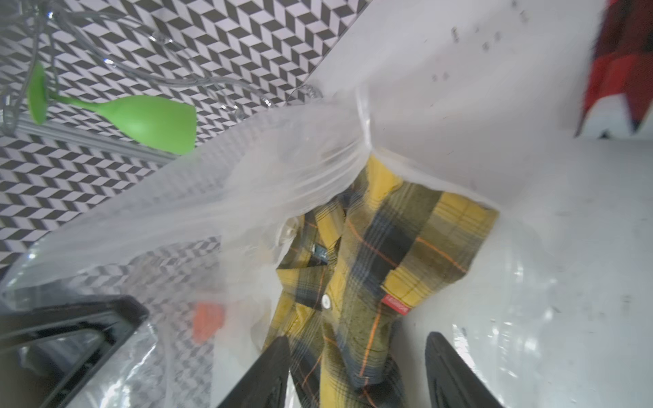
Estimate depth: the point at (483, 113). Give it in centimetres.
The distance between the lens and the point at (483, 113) is 19.3 centimetres.
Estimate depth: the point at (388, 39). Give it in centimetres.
The distance between the lens and the point at (388, 39) is 28.1 centimetres.
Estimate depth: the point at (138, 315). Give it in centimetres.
The distance between the lens and the point at (138, 315) is 12.5 centimetres.
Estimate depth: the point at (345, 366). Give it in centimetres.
The distance between the lens and the point at (345, 366) is 19.1 centimetres.
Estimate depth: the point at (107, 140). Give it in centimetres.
The distance between the lens and the point at (107, 140) is 64.1 centimetres.
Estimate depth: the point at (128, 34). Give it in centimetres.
The distance between the lens and the point at (128, 34) is 38.5 centimetres.
